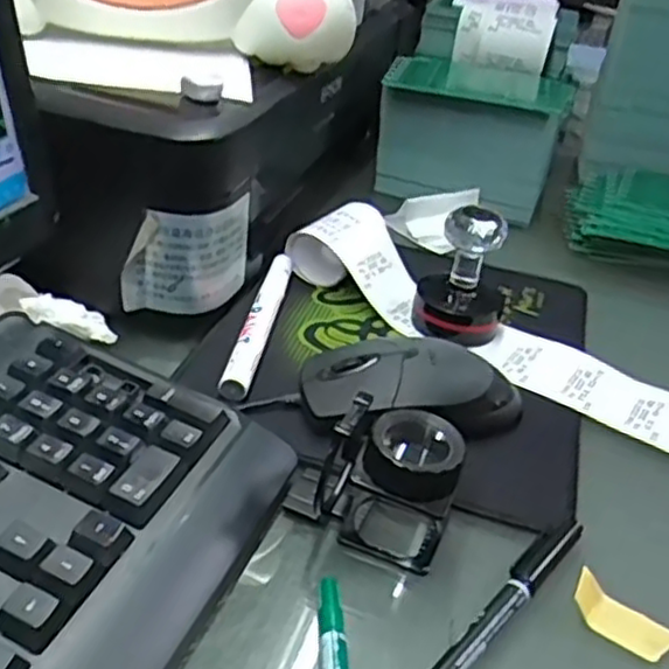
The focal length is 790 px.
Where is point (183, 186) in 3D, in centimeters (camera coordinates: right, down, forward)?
(-7.6, -7.5, 40.0)

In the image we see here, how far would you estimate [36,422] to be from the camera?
0.323 meters

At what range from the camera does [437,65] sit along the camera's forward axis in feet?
2.280

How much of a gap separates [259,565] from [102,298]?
0.200 meters

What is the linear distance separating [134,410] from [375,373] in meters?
0.119

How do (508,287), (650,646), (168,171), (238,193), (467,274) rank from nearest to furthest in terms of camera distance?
(650,646)
(168,171)
(238,193)
(467,274)
(508,287)

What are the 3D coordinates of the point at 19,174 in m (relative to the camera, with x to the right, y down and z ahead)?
(-0.150, -0.076, 0.372)

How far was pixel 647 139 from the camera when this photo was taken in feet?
2.364

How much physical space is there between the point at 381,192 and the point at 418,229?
0.089 meters

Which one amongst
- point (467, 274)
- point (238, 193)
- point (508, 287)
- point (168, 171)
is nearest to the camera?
point (168, 171)

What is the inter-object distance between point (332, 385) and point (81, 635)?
0.565 feet

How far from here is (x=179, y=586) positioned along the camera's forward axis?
29.4 centimetres

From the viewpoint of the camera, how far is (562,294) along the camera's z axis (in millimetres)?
547

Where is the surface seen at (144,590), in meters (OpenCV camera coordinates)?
(-0.069, 0.093, 0.285)

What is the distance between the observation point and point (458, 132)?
612 millimetres

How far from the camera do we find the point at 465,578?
0.331 metres

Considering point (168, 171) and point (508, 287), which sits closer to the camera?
point (168, 171)

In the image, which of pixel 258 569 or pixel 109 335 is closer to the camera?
pixel 258 569

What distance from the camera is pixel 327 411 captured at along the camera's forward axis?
0.385 meters

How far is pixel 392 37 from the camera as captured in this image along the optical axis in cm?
71.0

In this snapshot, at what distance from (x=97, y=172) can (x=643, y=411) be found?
1.048 ft

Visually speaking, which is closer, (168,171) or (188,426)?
(188,426)

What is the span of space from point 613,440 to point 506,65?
0.383 meters
